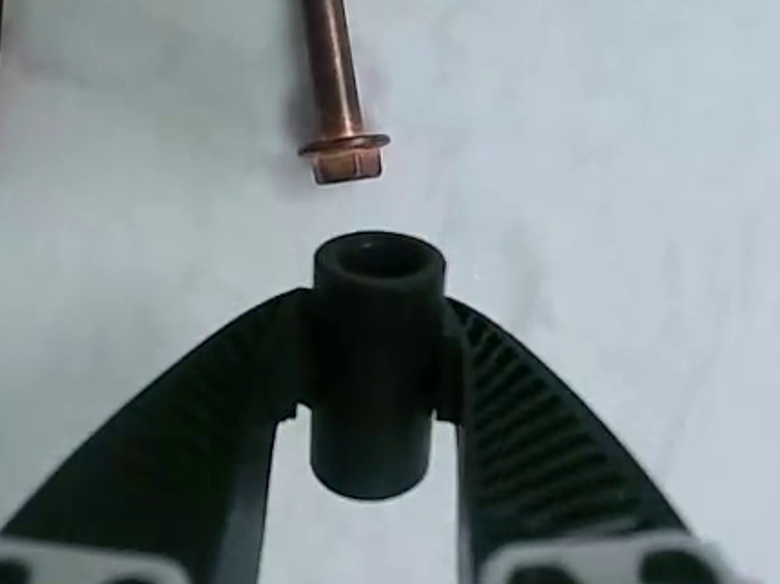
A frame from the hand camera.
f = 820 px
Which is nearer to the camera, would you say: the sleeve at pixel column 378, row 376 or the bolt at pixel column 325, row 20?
The sleeve is closer to the camera.
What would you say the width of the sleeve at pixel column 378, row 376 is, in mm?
I'd say 21mm.
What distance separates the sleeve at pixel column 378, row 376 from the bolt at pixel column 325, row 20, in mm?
Roughly 88mm in a straight line.
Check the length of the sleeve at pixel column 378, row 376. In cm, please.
Around 4.4cm, longest side.
